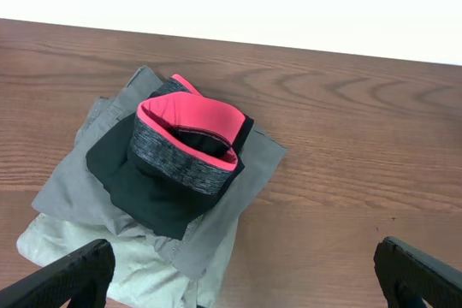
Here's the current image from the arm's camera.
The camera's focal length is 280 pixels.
**How far must I push the gripper forward so the fingertips line up with the dark garment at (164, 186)? No need to be exact.**
21 centimetres.

**how far left or right do the fingers have to go to be in line with the dark garment
No need to be exact.**
Left by 10 centimetres.

